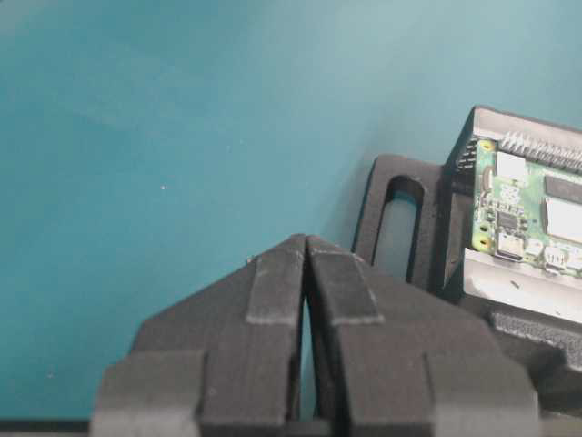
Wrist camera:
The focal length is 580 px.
Does this frame include the fixed PCB?
Answer:
Yes
